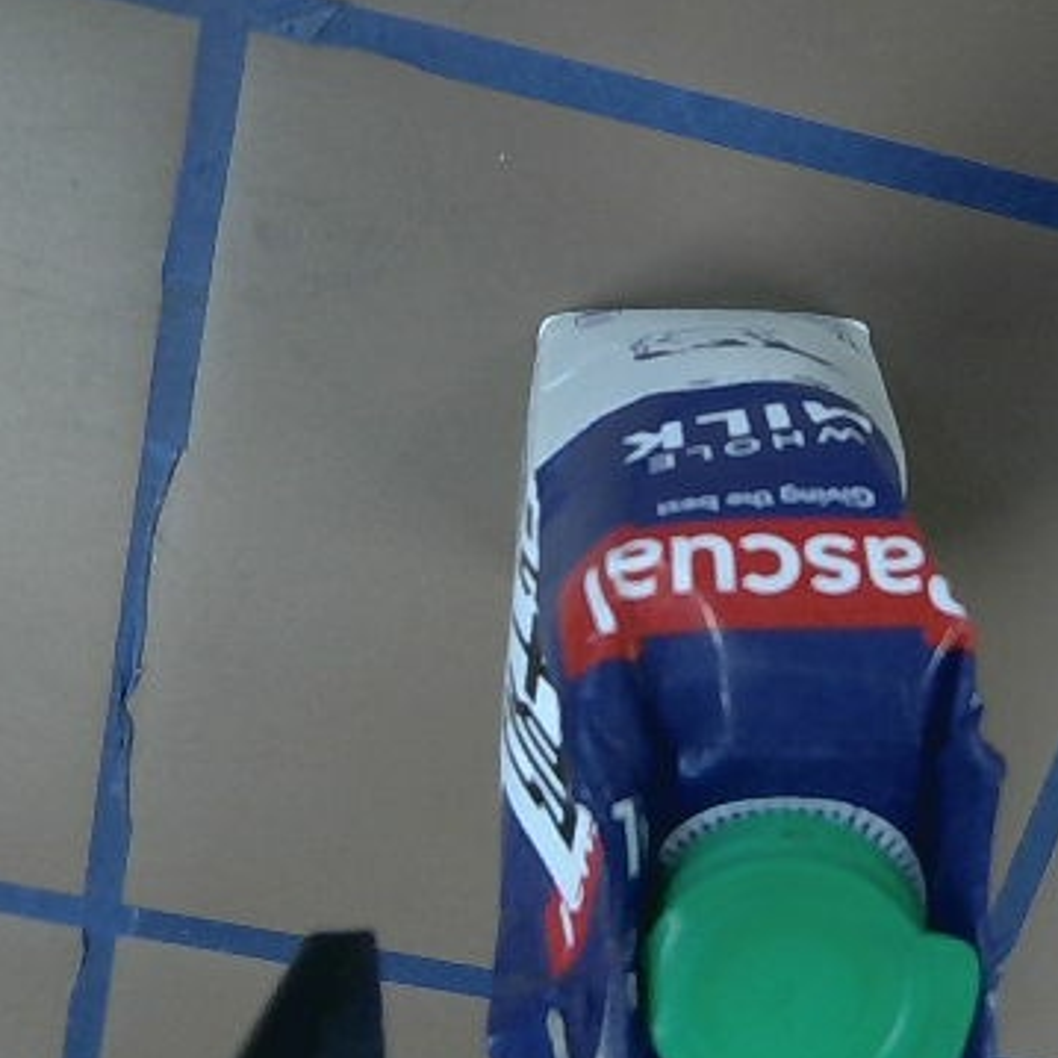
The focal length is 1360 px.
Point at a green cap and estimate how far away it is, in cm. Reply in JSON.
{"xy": [808, 1000], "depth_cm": 14.0}
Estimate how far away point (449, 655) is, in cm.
33.9
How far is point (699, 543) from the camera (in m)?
0.158
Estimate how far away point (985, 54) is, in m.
0.293
